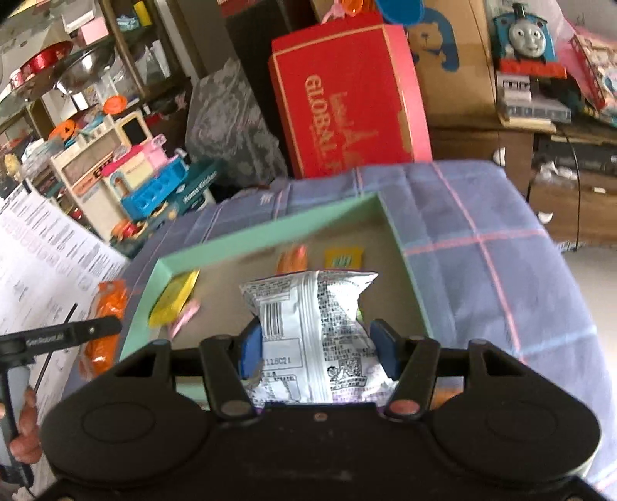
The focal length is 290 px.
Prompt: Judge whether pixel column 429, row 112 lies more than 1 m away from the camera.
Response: No.

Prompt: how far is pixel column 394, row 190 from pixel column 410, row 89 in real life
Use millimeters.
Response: 272 mm.

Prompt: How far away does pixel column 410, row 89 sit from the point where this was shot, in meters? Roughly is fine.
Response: 0.53 m.

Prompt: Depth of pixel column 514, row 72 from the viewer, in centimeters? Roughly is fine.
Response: 43 cm.

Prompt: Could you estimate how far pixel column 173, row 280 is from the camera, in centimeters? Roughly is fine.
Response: 44 cm.

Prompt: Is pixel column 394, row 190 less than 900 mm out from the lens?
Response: Yes.

